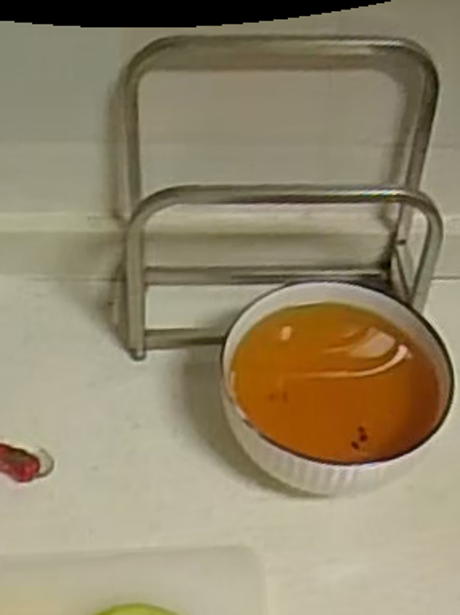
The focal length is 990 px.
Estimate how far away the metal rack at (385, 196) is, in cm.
72.3
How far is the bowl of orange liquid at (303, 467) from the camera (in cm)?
69.0
